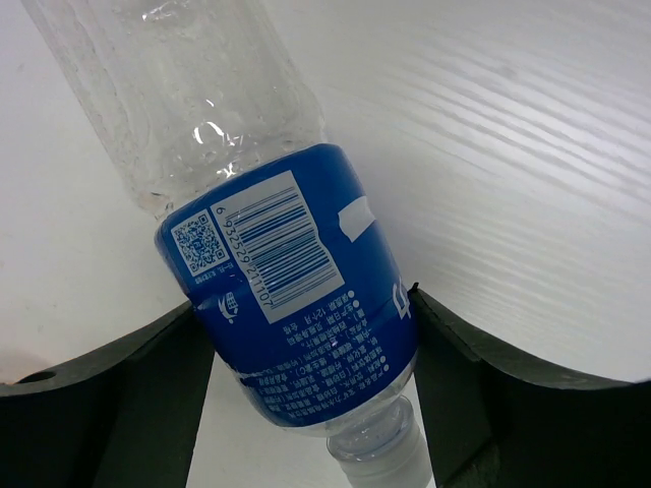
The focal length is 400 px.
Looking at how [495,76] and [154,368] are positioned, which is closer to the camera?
[154,368]

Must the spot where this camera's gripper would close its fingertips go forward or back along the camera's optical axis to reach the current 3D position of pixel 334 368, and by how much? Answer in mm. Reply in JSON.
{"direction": "back", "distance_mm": 40}

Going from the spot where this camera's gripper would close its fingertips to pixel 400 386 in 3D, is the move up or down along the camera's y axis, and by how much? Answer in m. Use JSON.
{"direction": "down", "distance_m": 0.022}

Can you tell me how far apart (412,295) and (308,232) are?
5.0 cm

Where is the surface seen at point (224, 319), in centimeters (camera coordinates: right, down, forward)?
(-2.8, 2.0, 10.9)

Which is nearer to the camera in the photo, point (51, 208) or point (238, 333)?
point (238, 333)

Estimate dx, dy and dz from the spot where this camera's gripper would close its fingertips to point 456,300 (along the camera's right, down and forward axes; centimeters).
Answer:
(5.9, 0.3, 2.0)

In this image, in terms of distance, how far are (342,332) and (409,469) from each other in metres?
0.060

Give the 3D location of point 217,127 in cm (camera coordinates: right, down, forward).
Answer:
(-4.9, -5.2, 17.6)

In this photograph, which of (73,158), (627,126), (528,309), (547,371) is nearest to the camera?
(547,371)

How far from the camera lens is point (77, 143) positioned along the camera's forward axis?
7.59 inches

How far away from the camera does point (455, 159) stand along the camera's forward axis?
15.8cm

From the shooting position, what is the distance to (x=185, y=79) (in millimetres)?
175

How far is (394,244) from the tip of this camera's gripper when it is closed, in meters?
0.044

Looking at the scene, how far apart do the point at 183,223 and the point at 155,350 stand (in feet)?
0.107

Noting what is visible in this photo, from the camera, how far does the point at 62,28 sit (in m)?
0.181

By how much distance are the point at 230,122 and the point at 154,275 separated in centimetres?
8.4

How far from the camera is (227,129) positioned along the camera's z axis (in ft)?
0.577

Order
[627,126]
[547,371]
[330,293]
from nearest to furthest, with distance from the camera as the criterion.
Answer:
[547,371] < [330,293] < [627,126]

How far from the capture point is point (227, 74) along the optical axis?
171 mm

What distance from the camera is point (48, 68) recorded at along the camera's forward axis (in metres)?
0.188

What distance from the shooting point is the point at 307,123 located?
16.7 cm

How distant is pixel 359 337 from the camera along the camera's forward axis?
0.111m

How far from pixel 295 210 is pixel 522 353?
0.064 metres

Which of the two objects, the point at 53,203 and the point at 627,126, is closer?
the point at 627,126

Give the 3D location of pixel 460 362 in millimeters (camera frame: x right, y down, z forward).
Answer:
(30, 26, 90)

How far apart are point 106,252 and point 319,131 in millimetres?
125
